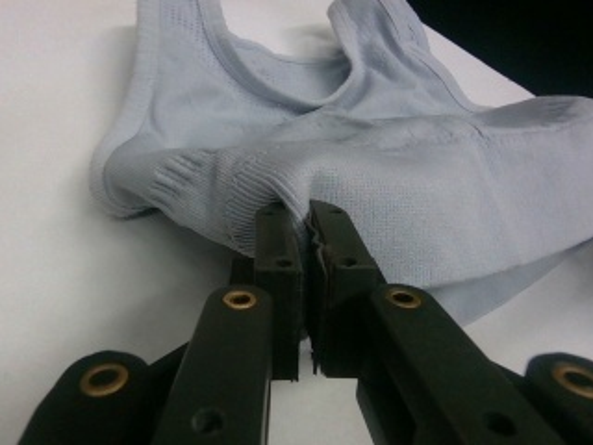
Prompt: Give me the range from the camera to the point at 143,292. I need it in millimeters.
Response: About 174 mm

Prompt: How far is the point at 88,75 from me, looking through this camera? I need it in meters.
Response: About 0.252 m

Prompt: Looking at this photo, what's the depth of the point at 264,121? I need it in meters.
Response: About 0.258 m

